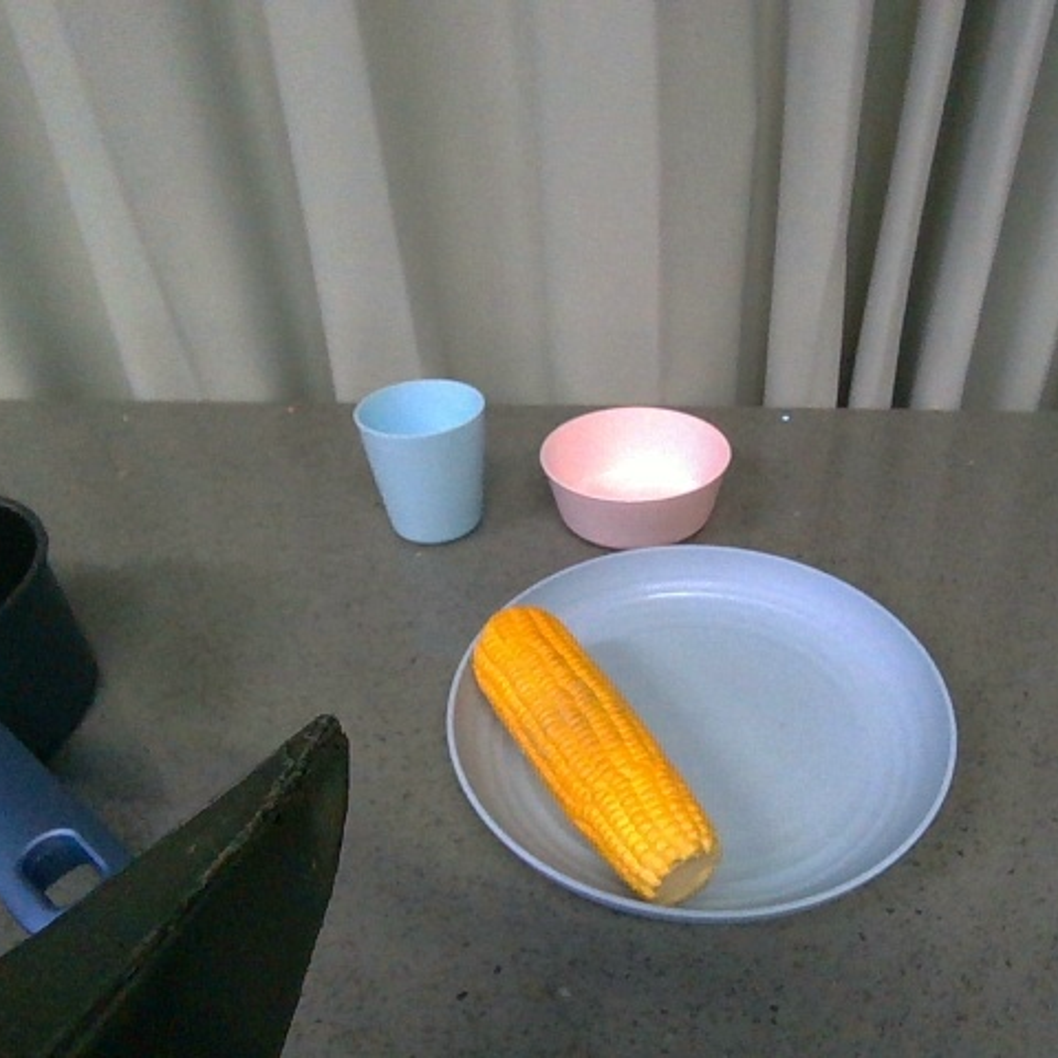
(1) Seen from the wrist camera, is moving the corn toward the plate @ 799,706 a move to the right or to the left?
Solution: Right
(2) Does the corn come in wider than 0.02 m?
Solution: Yep
